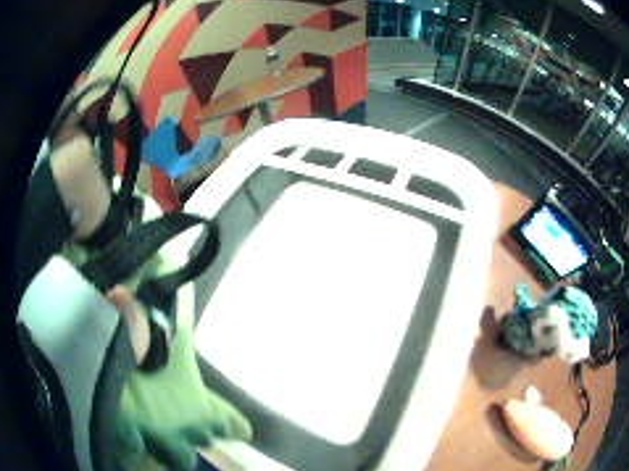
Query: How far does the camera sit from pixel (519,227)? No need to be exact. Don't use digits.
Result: twenty-four centimetres
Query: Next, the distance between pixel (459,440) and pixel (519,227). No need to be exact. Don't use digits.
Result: thirty-four centimetres
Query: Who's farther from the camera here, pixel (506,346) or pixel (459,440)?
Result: pixel (506,346)
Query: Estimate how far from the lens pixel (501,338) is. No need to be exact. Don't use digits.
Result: nineteen centimetres
